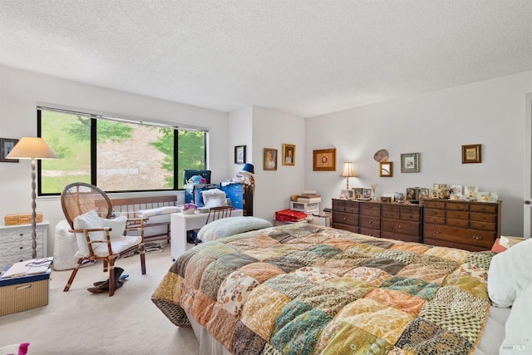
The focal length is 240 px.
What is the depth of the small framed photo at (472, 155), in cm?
357.0
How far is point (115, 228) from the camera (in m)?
3.09
